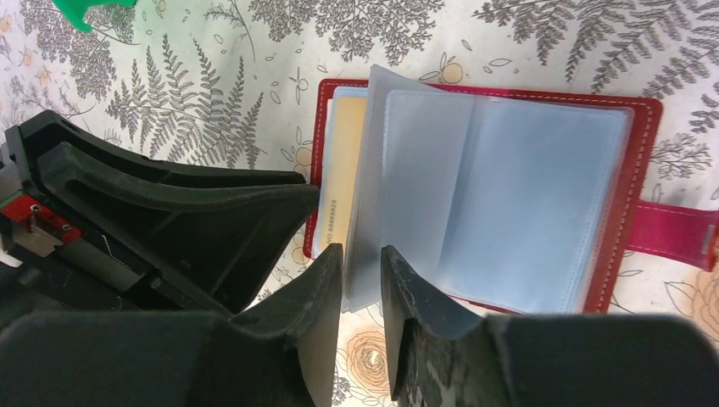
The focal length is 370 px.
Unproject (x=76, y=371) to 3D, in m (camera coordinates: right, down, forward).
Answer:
(-0.024, 0.014, 0.030)

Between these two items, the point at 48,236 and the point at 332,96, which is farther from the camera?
the point at 332,96

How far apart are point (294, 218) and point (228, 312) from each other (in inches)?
2.25

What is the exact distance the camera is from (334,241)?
0.202 meters

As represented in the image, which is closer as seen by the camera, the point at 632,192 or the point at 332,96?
the point at 632,192

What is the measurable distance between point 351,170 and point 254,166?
75 mm

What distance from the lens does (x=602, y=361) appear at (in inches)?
1.20

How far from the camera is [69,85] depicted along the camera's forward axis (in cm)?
30.9

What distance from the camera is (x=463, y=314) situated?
7.8 centimetres

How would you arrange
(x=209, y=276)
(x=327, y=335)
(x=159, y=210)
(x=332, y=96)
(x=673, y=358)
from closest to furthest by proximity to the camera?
(x=673, y=358) → (x=327, y=335) → (x=159, y=210) → (x=209, y=276) → (x=332, y=96)

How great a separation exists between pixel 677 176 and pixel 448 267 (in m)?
0.101

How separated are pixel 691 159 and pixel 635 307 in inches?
2.57

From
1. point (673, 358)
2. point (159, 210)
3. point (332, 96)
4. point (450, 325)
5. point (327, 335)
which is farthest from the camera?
point (332, 96)

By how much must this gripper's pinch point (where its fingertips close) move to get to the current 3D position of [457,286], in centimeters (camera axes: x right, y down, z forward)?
(4.8, 2.1, 3.2)

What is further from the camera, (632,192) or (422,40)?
(422,40)

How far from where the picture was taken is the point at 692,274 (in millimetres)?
149

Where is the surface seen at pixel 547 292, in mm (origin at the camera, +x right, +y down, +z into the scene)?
(83, 38, 164)

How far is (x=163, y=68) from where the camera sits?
260mm

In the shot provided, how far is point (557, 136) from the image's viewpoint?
0.157m

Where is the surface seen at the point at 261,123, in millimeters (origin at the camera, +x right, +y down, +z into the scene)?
(-64, -53, 229)

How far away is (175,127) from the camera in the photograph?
0.859 ft

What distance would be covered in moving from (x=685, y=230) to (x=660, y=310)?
0.036 metres

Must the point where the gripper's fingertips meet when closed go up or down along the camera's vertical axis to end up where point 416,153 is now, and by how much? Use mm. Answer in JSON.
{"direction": "up", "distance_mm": 41}

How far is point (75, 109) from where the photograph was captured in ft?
1.015

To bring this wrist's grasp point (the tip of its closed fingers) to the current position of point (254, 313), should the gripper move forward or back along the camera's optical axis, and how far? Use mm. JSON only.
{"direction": "back", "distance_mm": 71}

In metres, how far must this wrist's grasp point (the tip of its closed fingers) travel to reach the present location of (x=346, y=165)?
0.064

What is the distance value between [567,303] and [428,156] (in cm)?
9.1
